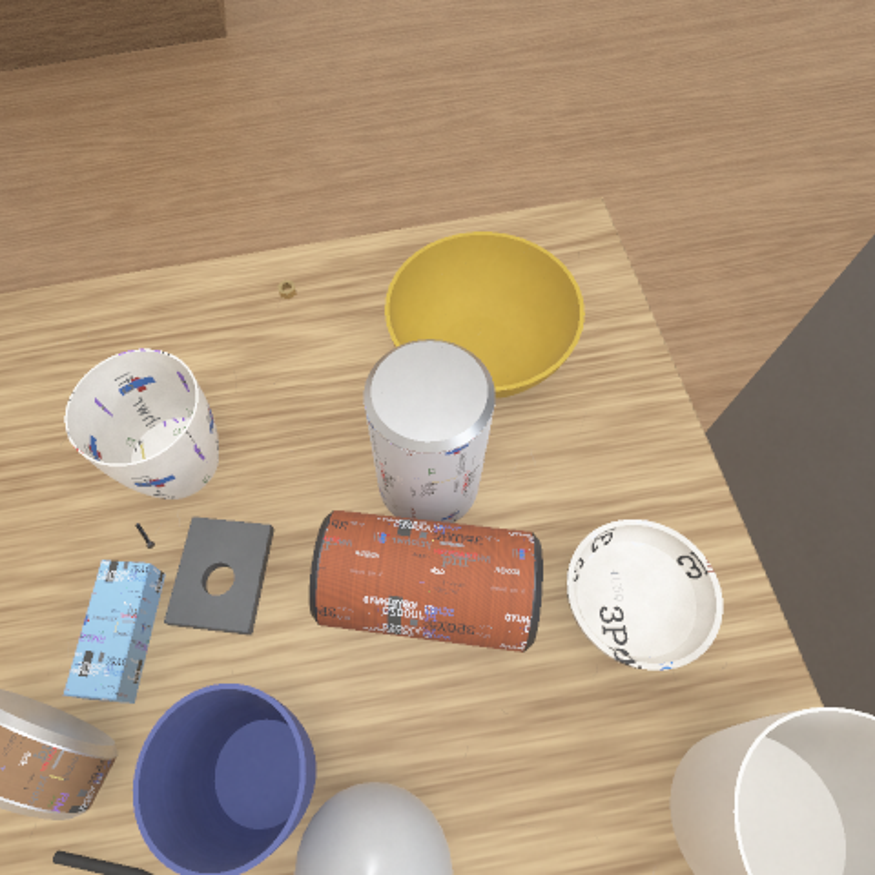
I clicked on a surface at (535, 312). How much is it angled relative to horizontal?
45 degrees.
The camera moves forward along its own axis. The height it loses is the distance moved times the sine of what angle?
63 degrees.
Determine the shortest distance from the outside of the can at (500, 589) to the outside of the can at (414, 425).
0.2 inches.
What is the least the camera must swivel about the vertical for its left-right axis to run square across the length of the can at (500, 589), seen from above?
86 degrees.
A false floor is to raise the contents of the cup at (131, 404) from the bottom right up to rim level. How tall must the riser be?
2.8 inches.
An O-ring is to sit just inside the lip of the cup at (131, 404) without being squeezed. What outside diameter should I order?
3.0 inches.
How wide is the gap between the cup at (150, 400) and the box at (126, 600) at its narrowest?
1.7 inches.
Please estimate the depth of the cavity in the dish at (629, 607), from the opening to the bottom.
0.6 inches.
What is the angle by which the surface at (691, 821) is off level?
86 degrees.
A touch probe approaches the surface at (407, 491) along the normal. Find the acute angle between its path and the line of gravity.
90 degrees.
